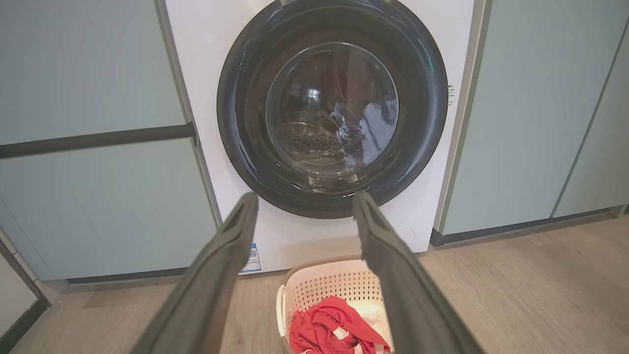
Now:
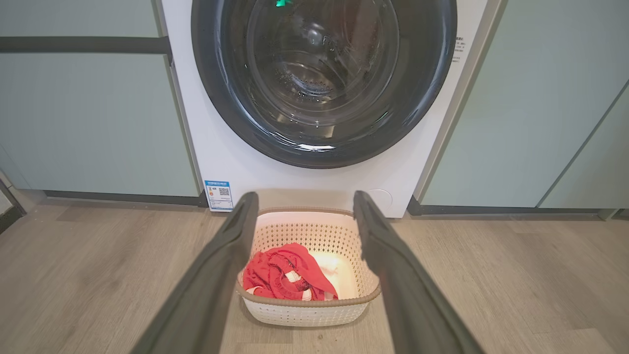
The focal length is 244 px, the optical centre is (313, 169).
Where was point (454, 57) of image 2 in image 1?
[449, 101]
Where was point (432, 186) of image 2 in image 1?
[449, 215]
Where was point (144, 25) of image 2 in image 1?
[171, 116]
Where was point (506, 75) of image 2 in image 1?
[495, 107]
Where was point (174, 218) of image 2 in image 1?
hidden
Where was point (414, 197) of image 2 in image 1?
[434, 229]
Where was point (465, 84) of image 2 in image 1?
[461, 120]
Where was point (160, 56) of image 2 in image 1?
[186, 140]
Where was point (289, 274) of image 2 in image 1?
[336, 331]
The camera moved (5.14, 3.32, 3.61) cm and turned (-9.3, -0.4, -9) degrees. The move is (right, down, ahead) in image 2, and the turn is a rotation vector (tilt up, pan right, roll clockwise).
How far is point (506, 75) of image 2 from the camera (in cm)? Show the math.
In image 1: (495, 107)
Lens distortion: too large to triangulate
Estimated depth ≈ 50.6 cm
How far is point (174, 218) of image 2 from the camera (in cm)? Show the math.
In image 1: hidden, so can't triangulate
Estimated depth ≈ 74.1 cm
